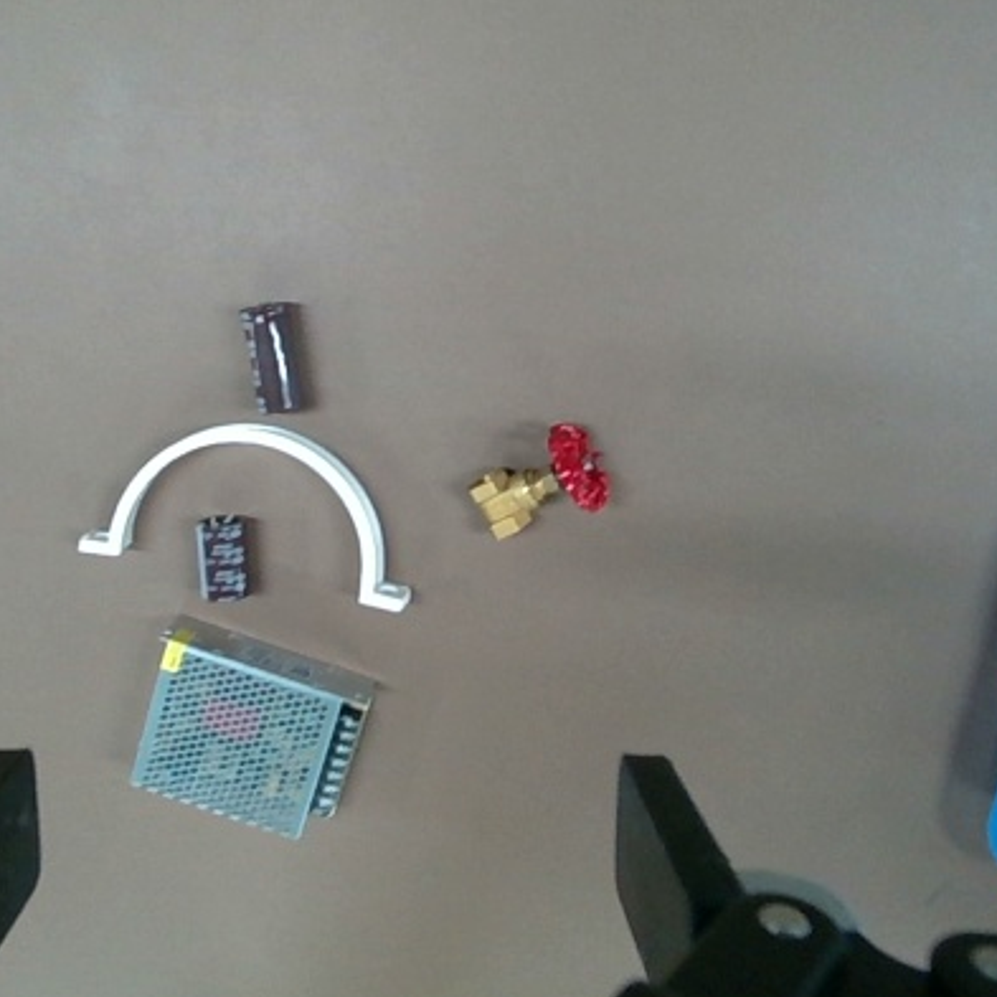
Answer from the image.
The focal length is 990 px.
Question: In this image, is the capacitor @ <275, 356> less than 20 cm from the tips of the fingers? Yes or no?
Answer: no

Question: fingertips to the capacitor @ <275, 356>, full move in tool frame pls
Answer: left: 5.4 cm; up: 7.3 cm; forward: 40.0 cm

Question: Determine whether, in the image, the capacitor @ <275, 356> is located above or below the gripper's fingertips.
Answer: above

